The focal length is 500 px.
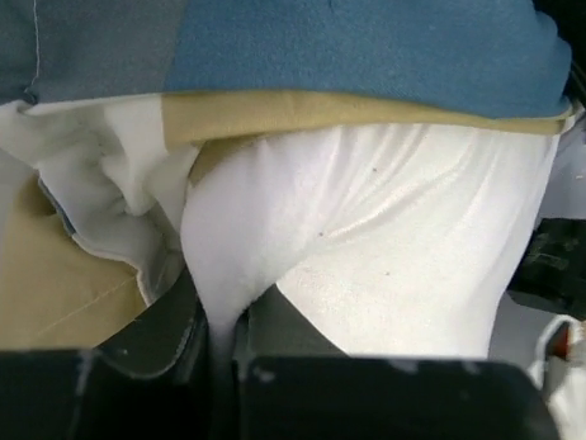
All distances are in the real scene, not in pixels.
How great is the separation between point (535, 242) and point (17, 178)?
437 millimetres

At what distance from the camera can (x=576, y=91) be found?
7.61 inches

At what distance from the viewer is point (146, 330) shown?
84mm

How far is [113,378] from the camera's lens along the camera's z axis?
0.129ft

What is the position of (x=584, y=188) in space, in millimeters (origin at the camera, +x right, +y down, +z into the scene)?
(425, -47, 758)

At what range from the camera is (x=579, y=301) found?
1.431ft

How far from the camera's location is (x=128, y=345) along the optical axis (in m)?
0.077

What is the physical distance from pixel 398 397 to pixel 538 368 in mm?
688

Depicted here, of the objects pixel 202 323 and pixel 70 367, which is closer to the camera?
pixel 70 367

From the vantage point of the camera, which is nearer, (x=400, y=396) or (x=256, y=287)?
(x=400, y=396)

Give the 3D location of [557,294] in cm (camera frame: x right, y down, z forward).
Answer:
(22.6, 6.4, 44.7)

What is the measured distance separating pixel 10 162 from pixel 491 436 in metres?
0.256

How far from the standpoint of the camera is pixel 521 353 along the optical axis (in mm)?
642

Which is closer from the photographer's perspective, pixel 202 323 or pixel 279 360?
pixel 279 360

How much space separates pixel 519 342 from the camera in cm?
64.1

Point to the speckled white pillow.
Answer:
(409, 231)

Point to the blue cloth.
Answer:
(358, 3)

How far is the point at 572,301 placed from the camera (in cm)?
44.1

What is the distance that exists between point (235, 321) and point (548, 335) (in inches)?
25.85
